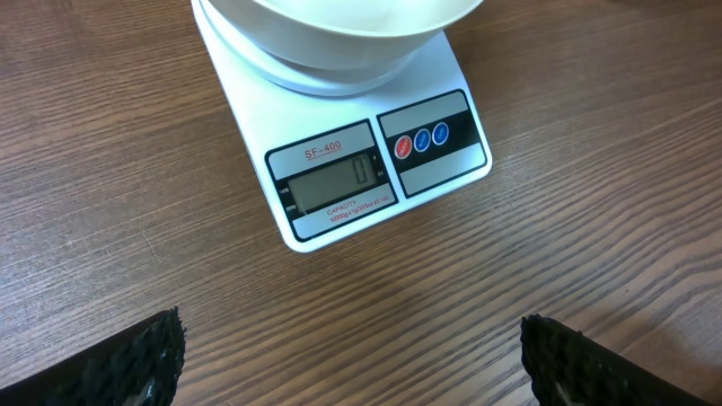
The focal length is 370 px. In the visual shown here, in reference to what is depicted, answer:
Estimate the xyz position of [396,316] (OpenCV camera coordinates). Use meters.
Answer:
(0.022, 0.072, 0.233)

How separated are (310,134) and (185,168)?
7.6cm

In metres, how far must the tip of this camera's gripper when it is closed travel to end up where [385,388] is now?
0.15

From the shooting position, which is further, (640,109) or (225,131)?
(640,109)

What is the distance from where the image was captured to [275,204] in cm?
20.6

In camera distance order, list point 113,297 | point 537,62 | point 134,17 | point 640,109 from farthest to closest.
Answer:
point 640,109, point 537,62, point 134,17, point 113,297

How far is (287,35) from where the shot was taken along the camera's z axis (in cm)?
15.0

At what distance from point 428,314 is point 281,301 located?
95 mm

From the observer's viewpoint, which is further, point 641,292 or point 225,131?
point 641,292

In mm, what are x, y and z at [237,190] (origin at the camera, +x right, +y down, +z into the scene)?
(-75, -8, 219)

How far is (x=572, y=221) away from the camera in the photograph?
0.921ft

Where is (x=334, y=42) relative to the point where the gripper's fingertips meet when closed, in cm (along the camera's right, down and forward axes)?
(-1.0, -9.9, 5.2)

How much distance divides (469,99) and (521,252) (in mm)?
115

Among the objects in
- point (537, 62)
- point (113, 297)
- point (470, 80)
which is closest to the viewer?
point (113, 297)

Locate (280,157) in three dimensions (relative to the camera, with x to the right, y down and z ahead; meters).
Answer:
(-0.046, -0.026, 0.207)

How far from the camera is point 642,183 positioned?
306 millimetres

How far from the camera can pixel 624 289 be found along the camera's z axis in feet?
0.93

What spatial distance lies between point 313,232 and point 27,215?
0.15m

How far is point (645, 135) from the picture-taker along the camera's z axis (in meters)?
0.32

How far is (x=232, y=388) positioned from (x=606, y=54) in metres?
0.39

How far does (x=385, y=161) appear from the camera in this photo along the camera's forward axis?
0.746 ft

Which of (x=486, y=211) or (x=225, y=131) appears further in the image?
(x=486, y=211)

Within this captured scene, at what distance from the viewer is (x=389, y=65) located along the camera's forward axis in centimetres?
20.3

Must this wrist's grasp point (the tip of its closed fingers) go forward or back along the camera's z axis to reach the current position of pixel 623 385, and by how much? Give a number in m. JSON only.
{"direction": "back", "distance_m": 0.032}

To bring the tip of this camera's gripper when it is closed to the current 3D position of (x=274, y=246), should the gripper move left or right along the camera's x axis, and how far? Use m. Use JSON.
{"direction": "left", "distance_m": 0.052}

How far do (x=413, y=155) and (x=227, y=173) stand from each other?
0.377 ft

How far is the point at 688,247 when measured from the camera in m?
0.31
